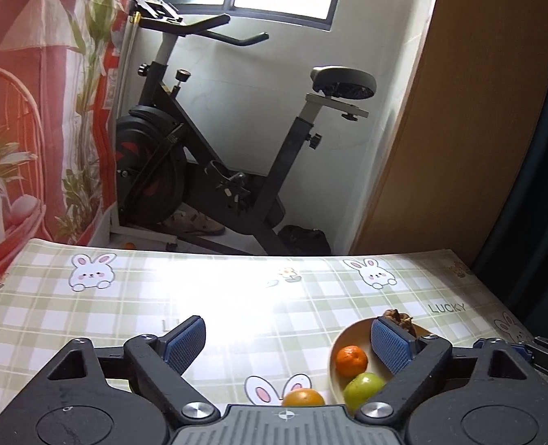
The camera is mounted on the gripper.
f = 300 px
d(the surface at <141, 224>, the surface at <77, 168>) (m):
0.51
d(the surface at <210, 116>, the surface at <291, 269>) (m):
1.03
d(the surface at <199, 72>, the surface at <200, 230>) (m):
0.71
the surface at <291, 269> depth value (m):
0.48
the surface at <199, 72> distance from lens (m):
1.21
